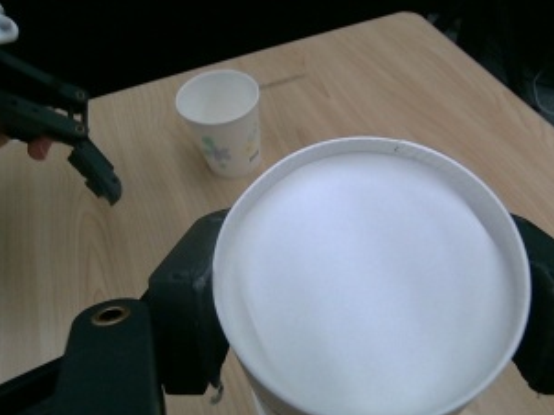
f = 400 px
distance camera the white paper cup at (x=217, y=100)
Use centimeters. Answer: From the viewpoint of this photo, the white paper cup at (x=217, y=100) is 37.4 centimeters away.
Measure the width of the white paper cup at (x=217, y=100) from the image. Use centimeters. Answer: To fit around the white paper cup at (x=217, y=100), the fingers should spread 5.6 centimeters.
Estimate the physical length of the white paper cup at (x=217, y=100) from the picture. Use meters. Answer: The overall length of the white paper cup at (x=217, y=100) works out to 0.095 meters.
